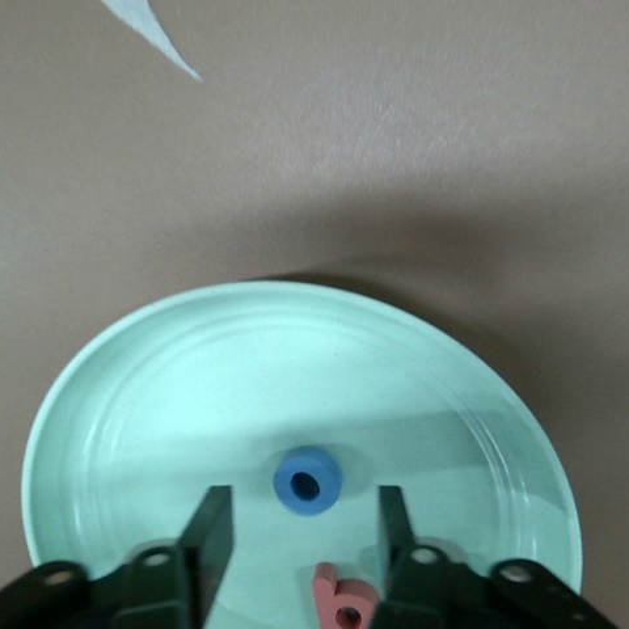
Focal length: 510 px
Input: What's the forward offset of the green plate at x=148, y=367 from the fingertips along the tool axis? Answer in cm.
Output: The gripper's remaining advance to be level with the green plate at x=148, y=367 is 1.7 cm.
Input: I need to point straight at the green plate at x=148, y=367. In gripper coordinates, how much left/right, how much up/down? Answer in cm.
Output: To line the gripper up with the green plate at x=148, y=367 in its own frame, it should move 5.5 cm to the left and 4.4 cm up.
